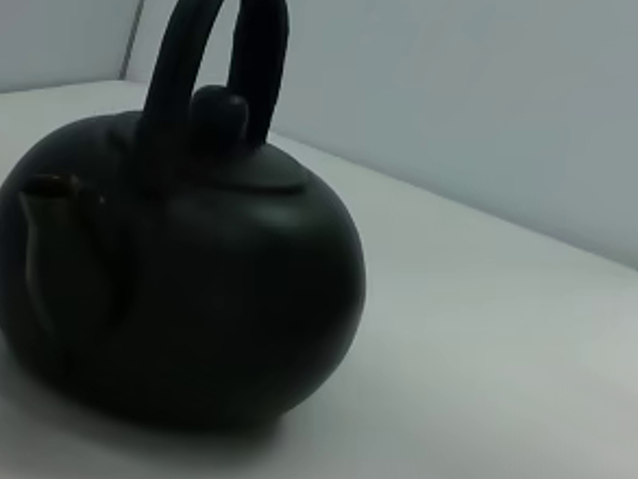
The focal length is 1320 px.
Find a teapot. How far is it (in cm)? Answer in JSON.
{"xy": [175, 268], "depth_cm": 40.7}
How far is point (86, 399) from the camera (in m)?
0.444
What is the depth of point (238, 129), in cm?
44.5
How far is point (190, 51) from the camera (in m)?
0.413
